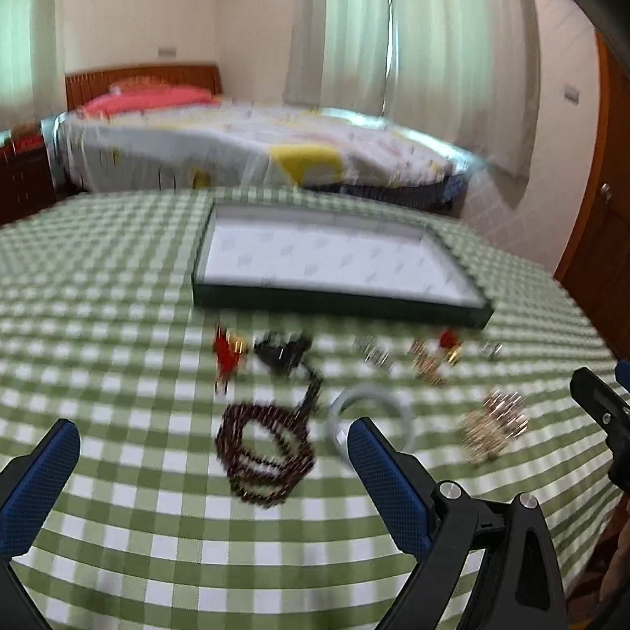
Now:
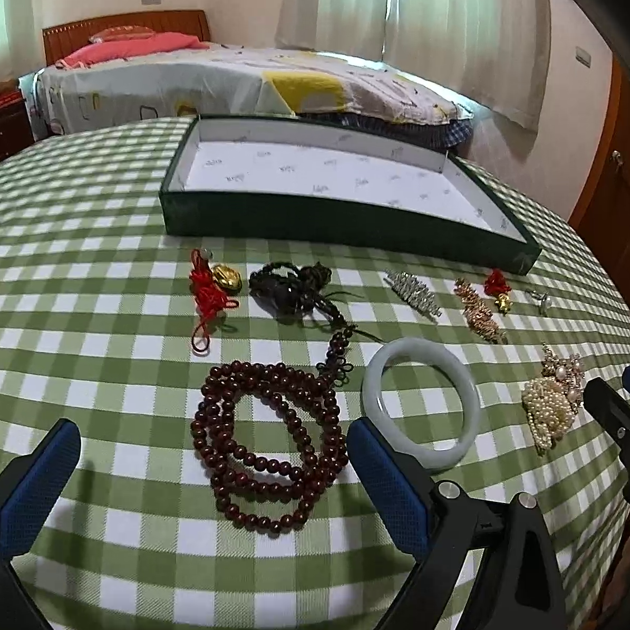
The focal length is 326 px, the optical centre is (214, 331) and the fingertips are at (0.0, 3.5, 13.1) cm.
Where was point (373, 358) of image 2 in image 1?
[335, 401]
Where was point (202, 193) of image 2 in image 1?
[222, 285]
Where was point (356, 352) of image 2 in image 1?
[325, 396]
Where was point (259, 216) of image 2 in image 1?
[264, 299]
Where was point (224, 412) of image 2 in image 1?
[236, 431]
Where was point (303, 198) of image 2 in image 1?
[298, 283]
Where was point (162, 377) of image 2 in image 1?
[195, 411]
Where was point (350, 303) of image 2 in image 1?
[325, 360]
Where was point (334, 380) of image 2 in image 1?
[308, 415]
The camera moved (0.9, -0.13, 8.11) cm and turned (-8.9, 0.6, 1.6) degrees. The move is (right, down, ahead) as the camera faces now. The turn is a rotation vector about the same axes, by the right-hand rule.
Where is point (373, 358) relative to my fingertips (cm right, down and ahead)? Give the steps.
In image 1: (335, 401)
Lens distortion: noticeable, but triangulation still works here
Corrected for the turn = (335, 401) rotated by (8.9, -0.6, -1.6) degrees = (330, 346)
Shift in x = 330 - 373 = -43 px
Pixels from centre = 330 - 214 = 116 px
Depth = (focal length * move right - pixels from centre * move ahead) / shift = (326 * 0.9 - 116 * 8.11) / (-43) = (293.4 - 940.76) / (-43) = -647.36 / (-43) = 15.1 cm
Right of the camera ~ 8.1 cm
Down from the camera ~ 1.4 cm
From the fingertips = (right, down, depth) - fingertips = (8.1, 1.4, 15.1) - (0.0, 3.5, 13.1) = (8.1, -2.1, 2.0) cm
Would closing now pinch that exact spot? no
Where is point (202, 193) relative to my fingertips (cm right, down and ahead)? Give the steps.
In image 1: (222, 285)
Lens distortion: too large to triangulate
Depth ~ 18.4 cm
Right of the camera ~ -0.8 cm
Down from the camera ~ -8.4 cm
From the fingertips = (right, down, depth) - fingertips = (-0.8, -8.4, 18.4) - (0.0, 3.5, 13.1) = (-0.8, -11.9, 5.3) cm
Would closing now pinch that exact spot? no
